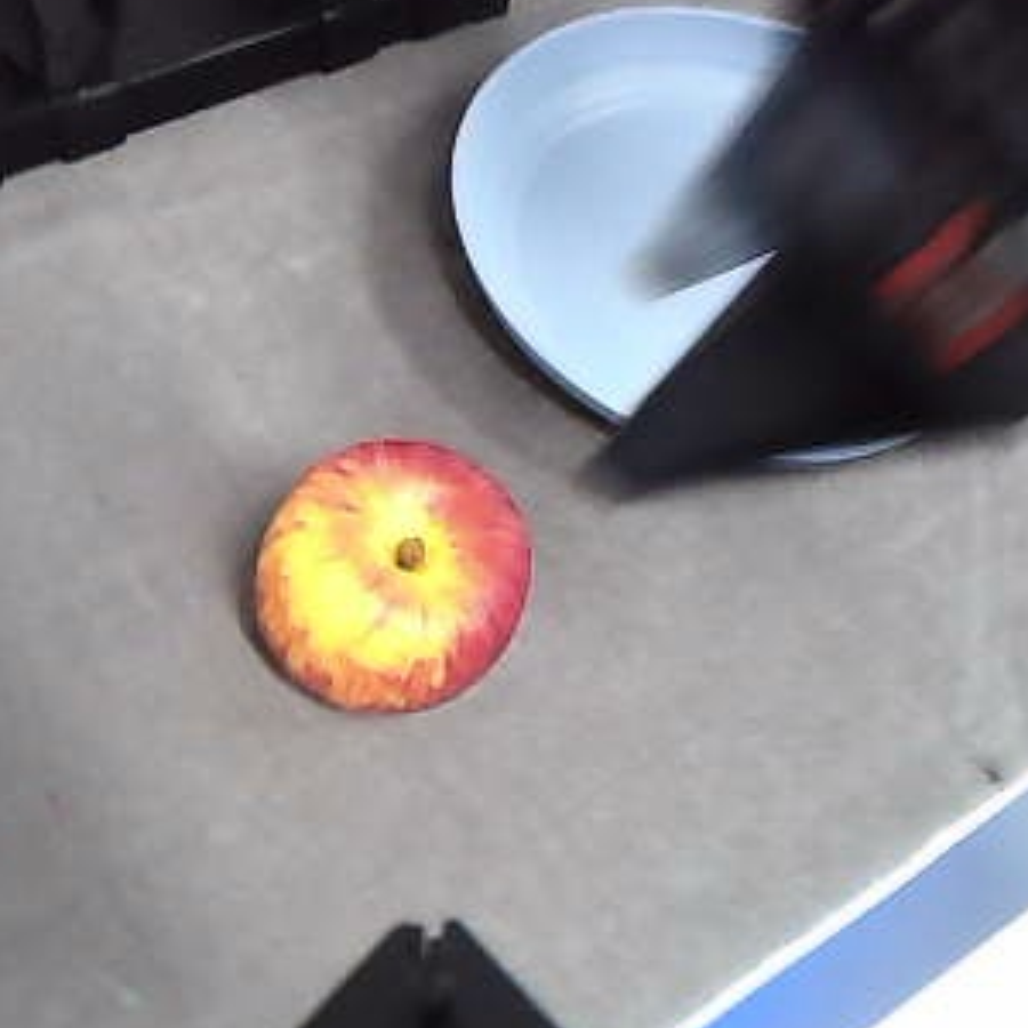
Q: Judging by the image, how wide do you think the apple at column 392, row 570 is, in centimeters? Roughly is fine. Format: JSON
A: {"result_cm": 8}
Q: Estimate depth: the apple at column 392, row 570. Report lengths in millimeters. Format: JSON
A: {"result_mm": 435}
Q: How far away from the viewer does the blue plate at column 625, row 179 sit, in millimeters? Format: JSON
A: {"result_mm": 555}
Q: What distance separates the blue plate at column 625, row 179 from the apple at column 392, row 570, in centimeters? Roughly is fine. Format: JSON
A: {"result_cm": 21}
